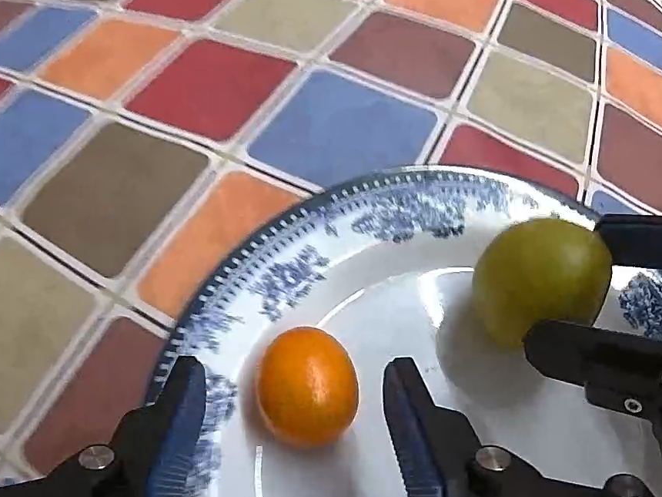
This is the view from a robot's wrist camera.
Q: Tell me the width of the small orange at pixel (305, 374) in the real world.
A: 1 inch
